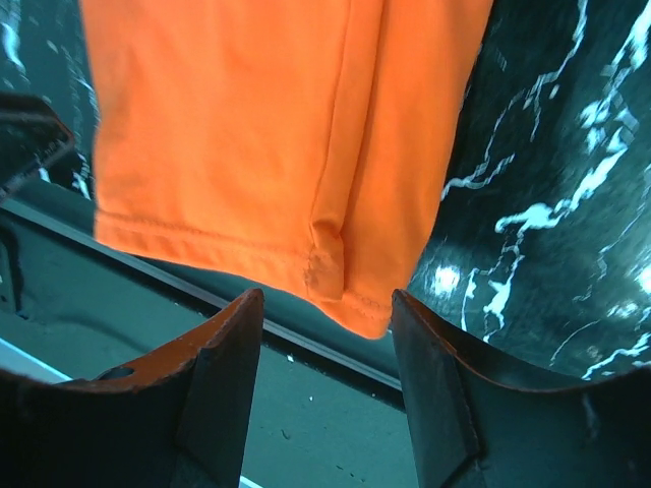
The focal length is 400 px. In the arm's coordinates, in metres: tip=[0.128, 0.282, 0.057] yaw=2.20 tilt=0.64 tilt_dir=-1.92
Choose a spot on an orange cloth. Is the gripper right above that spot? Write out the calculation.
Orange cloth: pixel (277, 132)
Where the gripper would land: (357, 264)
Gap right in the image ≈ -0.035 m
Gap up in the image ≈ 0.058 m
Image right, in the arm's axes = (cos(yaw), sin(yaw)) = (cos(2.20), sin(2.20)) = (-0.589, 0.808)
Image up, in the arm's axes = (-sin(yaw), cos(yaw)) = (-0.808, -0.589)
Move = gap right × image right + gap up × image up = -0.035 × (-0.589, 0.808) + 0.058 × (-0.808, -0.589) = (-0.026, -0.062) m
Goal = tip + move = (0.128, 0.282) + (-0.026, -0.062) = (0.102, 0.220) m
Length of the move = √((-0.026)² + (-0.062)²) = 0.067 m
Lined up (within 0.02 m)? 0.067 ≥ 0.02, so no
